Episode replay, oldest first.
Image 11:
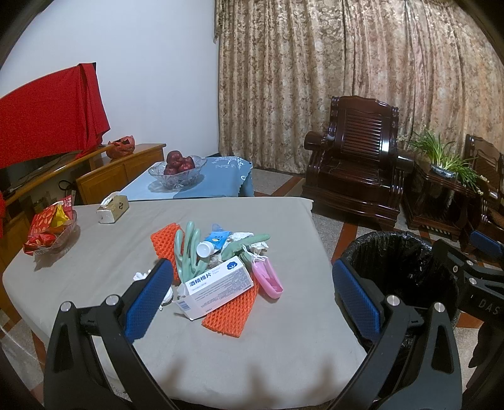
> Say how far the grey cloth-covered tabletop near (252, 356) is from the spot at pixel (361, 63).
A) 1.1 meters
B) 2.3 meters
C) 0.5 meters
B
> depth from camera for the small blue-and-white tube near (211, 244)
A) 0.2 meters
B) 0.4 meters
B
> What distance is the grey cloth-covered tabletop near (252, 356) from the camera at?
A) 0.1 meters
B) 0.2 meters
B
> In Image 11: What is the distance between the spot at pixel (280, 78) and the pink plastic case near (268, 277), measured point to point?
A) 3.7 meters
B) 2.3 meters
B
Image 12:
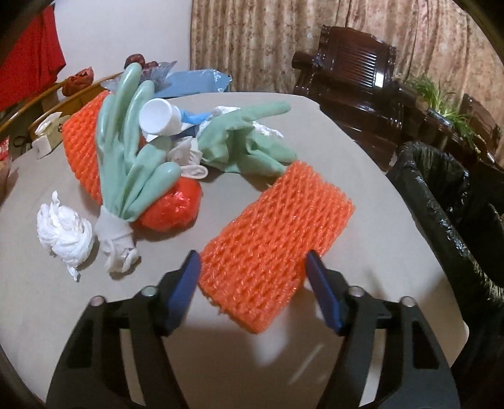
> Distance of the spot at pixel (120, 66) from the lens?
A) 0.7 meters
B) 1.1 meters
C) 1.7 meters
B
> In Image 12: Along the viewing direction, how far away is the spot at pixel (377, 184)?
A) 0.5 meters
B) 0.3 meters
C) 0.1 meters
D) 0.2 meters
D
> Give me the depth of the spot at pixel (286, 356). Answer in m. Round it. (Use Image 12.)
0.1 meters.
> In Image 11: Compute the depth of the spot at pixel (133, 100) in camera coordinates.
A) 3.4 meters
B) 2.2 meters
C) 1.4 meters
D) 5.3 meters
C
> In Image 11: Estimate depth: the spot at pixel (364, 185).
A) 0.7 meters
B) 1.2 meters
B
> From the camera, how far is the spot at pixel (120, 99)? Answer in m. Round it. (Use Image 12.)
0.1 meters.
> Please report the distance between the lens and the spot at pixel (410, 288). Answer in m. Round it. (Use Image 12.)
0.1 meters.
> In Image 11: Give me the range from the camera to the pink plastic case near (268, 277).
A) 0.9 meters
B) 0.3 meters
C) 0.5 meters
B
